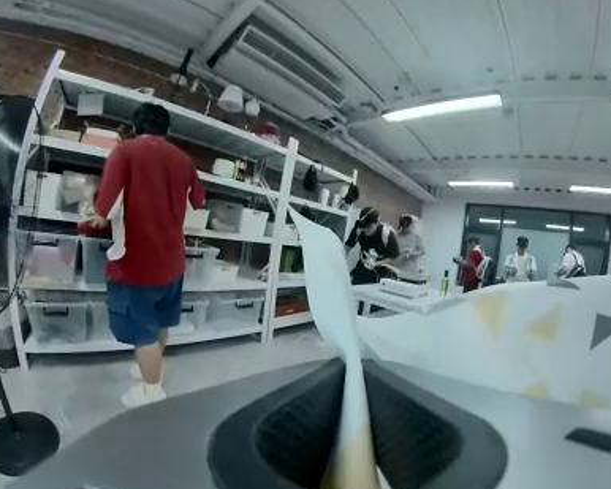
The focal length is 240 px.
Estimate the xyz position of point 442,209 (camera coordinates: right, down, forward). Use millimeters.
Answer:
(3292, -869, 5147)

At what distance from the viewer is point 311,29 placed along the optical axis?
166.6cm

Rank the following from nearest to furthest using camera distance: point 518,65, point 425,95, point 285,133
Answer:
point 518,65 < point 425,95 < point 285,133

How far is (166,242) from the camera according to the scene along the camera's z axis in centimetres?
113.4

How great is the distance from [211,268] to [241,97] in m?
1.396

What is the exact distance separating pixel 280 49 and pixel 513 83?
2.149 m

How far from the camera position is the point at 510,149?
2.600m

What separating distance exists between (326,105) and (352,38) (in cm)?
79.2

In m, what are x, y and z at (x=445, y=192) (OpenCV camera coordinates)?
(3.371, -1.305, 5.102)

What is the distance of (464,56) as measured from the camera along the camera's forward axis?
1.454m

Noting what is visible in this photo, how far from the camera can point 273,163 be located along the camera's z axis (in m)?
2.607

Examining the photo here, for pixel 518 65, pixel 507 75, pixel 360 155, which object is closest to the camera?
pixel 518 65

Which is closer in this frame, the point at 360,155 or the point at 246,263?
the point at 246,263

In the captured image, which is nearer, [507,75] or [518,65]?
[518,65]

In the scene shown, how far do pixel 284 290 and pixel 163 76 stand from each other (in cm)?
259.7

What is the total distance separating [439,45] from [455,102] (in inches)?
20.38

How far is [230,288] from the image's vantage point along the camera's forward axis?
1930 mm

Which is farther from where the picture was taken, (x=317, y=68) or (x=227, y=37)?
(x=317, y=68)

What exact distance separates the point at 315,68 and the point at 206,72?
1051 mm

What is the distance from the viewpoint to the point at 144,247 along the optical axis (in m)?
1.064

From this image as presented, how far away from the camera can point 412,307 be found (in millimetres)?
1223

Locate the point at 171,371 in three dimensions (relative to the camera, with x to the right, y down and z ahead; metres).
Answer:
(-0.967, 0.876, 1.501)

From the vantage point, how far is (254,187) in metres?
1.984
